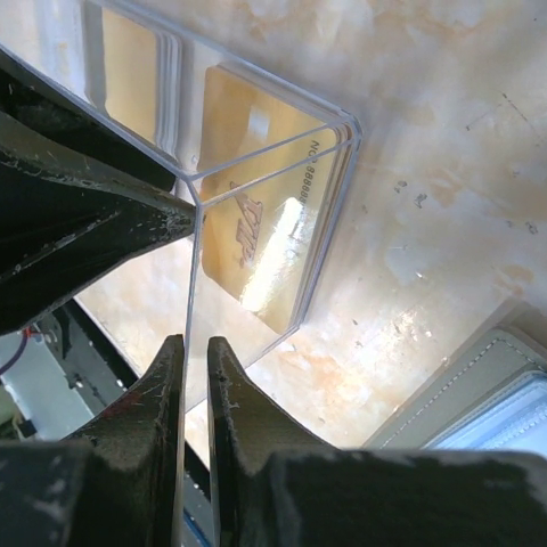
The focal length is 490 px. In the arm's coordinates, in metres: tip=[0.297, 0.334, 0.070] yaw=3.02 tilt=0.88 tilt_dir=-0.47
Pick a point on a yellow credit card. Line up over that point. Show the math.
Yellow credit card: pixel (261, 222)
Where the gripper would land: (305, 283)
Gap right in the picture ≈ -0.017 m
Gap up in the picture ≈ 0.020 m
Picture right, in the arm's axes = (cos(yaw), sin(yaw)) = (cos(3.02), sin(3.02)) = (-0.993, 0.121)
Picture up, in the arm's axes = (-sin(yaw), cos(yaw)) = (-0.121, -0.993)
Move = gap right × picture right + gap up × picture up = -0.017 × (-0.993, 0.121) + 0.020 × (-0.121, -0.993) = (0.014, -0.022) m
Goal = tip + move = (0.297, 0.334) + (0.014, -0.022) = (0.311, 0.312) m
Distance to move = √(0.014² + (-0.022)²) = 0.026 m
Lined up to begin with (within 0.02 m)? 0.026 ≥ 0.02, so no
